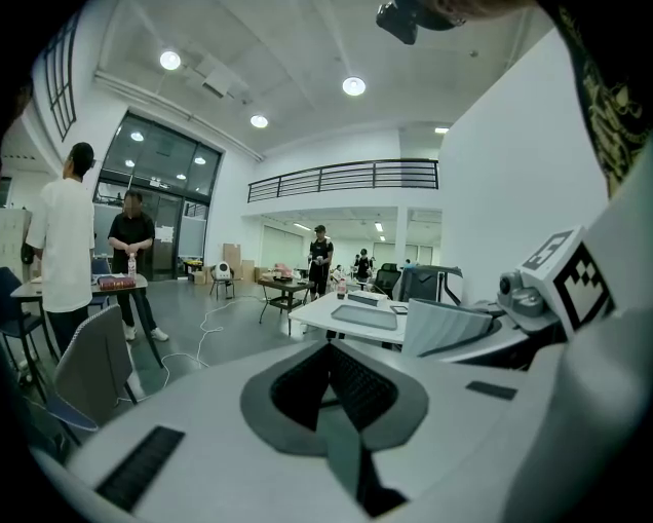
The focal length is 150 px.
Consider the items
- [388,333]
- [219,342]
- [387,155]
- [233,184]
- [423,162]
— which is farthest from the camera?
[233,184]

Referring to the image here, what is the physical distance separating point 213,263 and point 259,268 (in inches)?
74.23

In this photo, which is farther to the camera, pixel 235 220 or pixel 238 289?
pixel 235 220

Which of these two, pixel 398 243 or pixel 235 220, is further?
pixel 235 220

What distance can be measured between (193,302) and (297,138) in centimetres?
558.7

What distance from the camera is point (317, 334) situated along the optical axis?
2.008 metres

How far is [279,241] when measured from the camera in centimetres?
739.2

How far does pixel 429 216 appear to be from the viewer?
3448 mm

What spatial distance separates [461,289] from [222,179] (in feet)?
21.927

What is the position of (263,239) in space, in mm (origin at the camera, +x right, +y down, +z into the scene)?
(-2762, -949, 6446)

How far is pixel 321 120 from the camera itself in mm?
3590

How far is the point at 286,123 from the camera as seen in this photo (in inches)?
148.19

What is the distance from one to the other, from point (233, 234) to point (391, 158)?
5.621m

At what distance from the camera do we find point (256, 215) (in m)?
5.270

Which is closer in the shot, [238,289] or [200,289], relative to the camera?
[200,289]

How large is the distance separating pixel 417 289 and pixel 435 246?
5.109m

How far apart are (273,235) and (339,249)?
3.136m

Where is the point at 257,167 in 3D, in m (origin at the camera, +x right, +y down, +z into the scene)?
(-2.840, -3.855, 5.480)

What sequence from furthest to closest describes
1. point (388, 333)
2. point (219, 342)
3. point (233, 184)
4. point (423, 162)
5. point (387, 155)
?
point (233, 184) → point (387, 155) → point (423, 162) → point (219, 342) → point (388, 333)

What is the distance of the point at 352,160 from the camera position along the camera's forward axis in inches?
150.95

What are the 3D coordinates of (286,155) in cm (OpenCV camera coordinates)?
(-141.5, -381.5, 484.2)

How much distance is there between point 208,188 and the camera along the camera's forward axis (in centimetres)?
420.9

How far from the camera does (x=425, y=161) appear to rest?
116.28 inches
